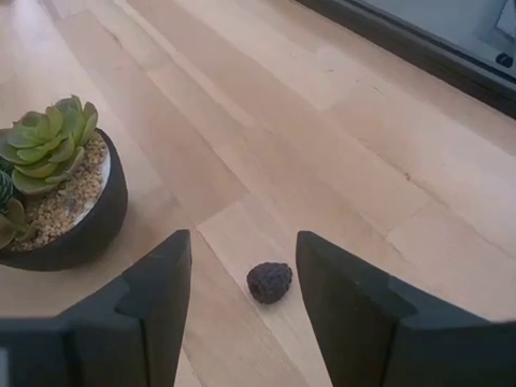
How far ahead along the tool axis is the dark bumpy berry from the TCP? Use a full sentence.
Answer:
Measured along the approach axis, the fingertips are short of the dark bumpy berry by 7.5 centimeters.
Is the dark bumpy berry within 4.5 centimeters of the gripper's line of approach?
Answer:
No
